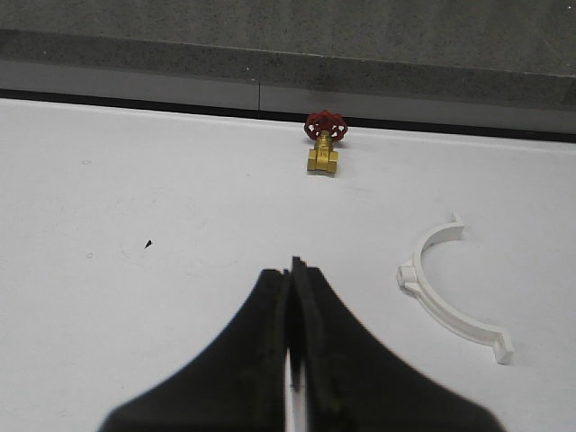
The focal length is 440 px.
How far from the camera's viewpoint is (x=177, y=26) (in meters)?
0.555

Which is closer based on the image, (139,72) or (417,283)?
(417,283)

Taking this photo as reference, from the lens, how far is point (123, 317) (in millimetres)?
363

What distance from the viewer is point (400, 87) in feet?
1.782

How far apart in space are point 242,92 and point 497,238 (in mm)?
344

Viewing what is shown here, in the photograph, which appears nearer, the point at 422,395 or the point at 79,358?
the point at 422,395

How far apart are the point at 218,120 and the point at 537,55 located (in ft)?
1.338

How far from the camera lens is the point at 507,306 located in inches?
15.40

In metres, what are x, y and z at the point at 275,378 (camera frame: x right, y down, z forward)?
(-0.002, 0.028, 0.069)

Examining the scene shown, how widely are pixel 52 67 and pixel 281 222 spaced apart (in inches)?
14.20

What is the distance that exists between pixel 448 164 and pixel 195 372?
517 mm

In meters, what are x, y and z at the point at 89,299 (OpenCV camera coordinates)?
(-0.167, 0.087, 0.373)

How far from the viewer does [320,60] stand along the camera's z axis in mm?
524

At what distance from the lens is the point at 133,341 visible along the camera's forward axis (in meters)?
0.348

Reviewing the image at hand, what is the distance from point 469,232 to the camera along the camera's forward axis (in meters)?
0.456

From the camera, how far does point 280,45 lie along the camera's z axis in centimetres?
53.5

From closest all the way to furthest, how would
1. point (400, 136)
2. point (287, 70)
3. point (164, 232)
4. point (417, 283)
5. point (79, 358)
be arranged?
1. point (79, 358)
2. point (417, 283)
3. point (164, 232)
4. point (287, 70)
5. point (400, 136)

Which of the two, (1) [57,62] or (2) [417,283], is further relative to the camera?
(1) [57,62]

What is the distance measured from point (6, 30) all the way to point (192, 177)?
0.944 feet

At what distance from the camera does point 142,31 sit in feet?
1.772

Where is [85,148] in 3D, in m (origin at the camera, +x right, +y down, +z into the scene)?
(-0.238, -0.055, 0.521)

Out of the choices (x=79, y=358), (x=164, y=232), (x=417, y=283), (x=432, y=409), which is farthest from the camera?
(x=164, y=232)

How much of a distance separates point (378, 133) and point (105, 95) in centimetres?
36.3
